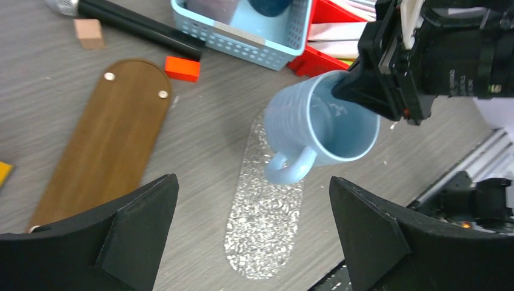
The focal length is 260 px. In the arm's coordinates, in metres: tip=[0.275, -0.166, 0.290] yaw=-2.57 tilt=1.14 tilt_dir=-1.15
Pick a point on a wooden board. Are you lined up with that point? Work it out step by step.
Wooden board: pixel (103, 145)
Where the gripper would land if lowered vertically: (199, 199)
Error right in the picture ≈ -0.136 m
Error up in the picture ≈ 0.068 m
Picture right, in the arm's axes = (cos(yaw), sin(yaw)) = (cos(-2.57), sin(-2.57)) = (-0.841, -0.541)
Picture up, in the arm's axes = (-sin(yaw), cos(yaw)) = (0.541, -0.841)
Move = error right × picture right + error up × picture up = -0.136 × (-0.841, -0.541) + 0.068 × (0.541, -0.841) = (0.151, 0.016) m
Target = tip + move = (0.275, -0.166) + (0.151, 0.016) = (0.426, -0.150) m
Length of the move = √(0.151² + 0.016²) = 0.152 m
Lined up (within 0.02 m)? 0.152 ≥ 0.02, so no
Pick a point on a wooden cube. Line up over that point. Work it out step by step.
Wooden cube: pixel (89, 31)
Where the gripper would land if lowered vertically: (199, 199)
Error right in the picture ≈ -0.172 m
Error up in the picture ≈ 0.232 m
Picture right, in the arm's axes = (cos(yaw), sin(yaw)) = (cos(-2.57), sin(-2.57)) = (-0.841, -0.541)
Picture up, in the arm's axes = (-sin(yaw), cos(yaw)) = (0.541, -0.841)
Move = error right × picture right + error up × picture up = -0.172 × (-0.841, -0.541) + 0.232 × (0.541, -0.841) = (0.270, -0.102) m
Target = tip + move = (0.275, -0.166) + (0.270, -0.102) = (0.545, -0.268) m
Length of the move = √(0.270² + (-0.102)²) = 0.289 m
Already lined up (within 0.02 m)? 0.289 ≥ 0.02, so no
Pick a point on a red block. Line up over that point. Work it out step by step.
Red block: pixel (182, 68)
Where the gripper would land if lowered vertically: (199, 199)
Error right in the picture ≈ -0.041 m
Error up in the picture ≈ 0.201 m
Picture right, in the arm's axes = (cos(yaw), sin(yaw)) = (cos(-2.57), sin(-2.57)) = (-0.841, -0.541)
Picture up, in the arm's axes = (-sin(yaw), cos(yaw)) = (0.541, -0.841)
Move = error right × picture right + error up × picture up = -0.041 × (-0.841, -0.541) + 0.201 × (0.541, -0.841) = (0.143, -0.147) m
Target = tip + move = (0.275, -0.166) + (0.143, -0.147) = (0.418, -0.313) m
Length of the move = √(0.143² + (-0.147)²) = 0.205 m
Already lined up (within 0.02 m)? 0.205 ≥ 0.02, so no
